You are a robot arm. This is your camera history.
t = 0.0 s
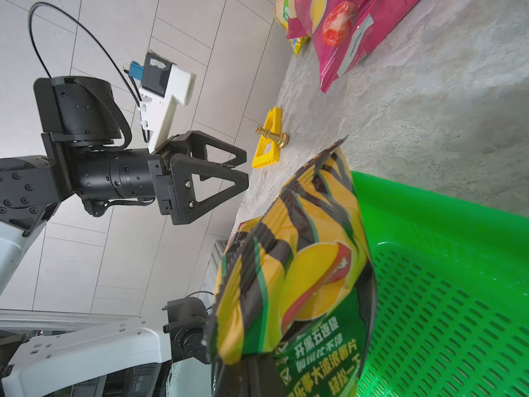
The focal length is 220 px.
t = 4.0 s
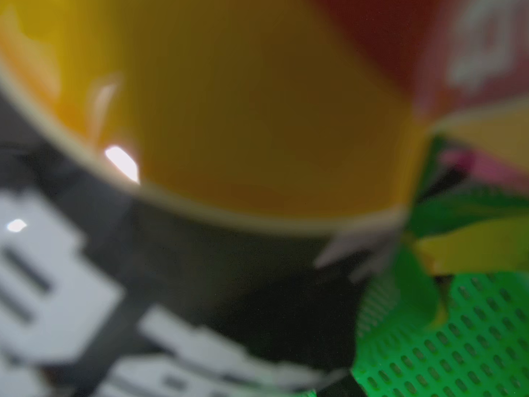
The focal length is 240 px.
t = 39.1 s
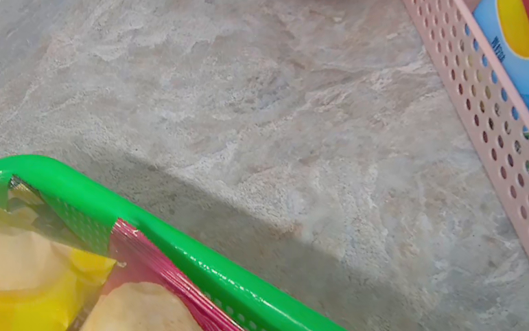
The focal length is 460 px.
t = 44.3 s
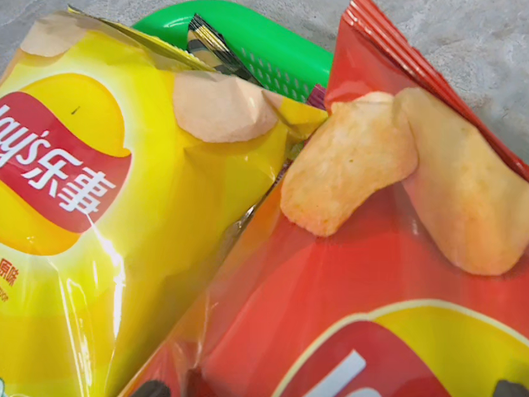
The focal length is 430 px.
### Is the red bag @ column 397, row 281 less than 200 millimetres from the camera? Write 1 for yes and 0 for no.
1

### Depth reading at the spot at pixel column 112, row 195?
161 millimetres

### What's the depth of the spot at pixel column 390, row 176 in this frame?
102 millimetres

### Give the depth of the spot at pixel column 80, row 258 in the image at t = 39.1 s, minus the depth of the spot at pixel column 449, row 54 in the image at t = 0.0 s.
-39 millimetres

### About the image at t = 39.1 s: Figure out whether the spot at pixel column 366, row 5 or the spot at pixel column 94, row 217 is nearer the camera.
The spot at pixel column 94, row 217

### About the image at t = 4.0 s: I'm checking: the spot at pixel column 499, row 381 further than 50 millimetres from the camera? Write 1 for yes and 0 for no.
1

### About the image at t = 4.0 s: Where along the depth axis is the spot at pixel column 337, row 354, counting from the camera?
44 millimetres

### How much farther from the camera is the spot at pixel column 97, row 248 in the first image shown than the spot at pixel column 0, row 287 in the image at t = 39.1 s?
376 millimetres

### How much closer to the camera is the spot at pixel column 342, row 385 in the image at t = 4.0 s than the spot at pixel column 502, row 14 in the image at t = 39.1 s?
254 millimetres

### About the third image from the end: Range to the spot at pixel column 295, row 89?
34 millimetres

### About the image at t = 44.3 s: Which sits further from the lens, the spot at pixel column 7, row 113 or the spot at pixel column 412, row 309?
The spot at pixel column 7, row 113

